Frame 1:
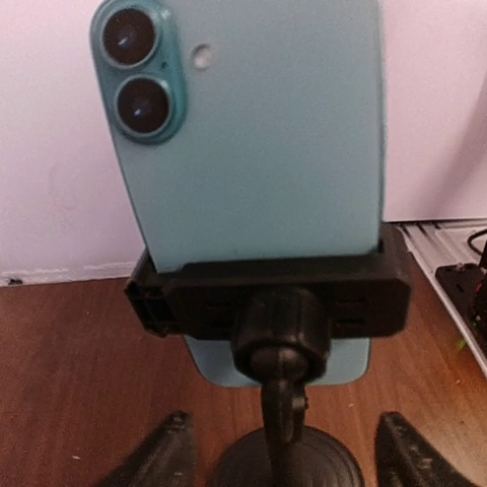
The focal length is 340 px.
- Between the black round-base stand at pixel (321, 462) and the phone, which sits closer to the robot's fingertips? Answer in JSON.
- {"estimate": "phone"}
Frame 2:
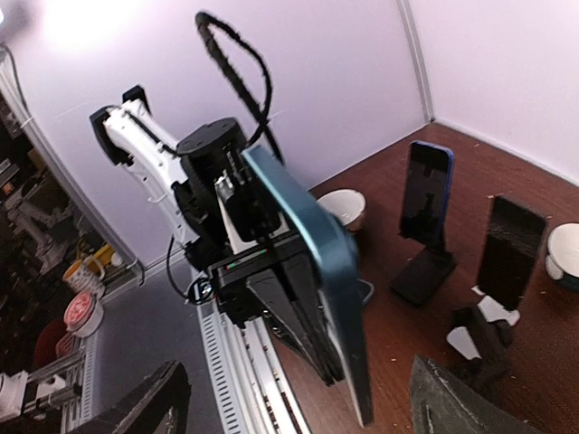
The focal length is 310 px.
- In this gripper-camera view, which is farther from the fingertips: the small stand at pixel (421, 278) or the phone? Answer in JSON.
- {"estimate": "small stand"}
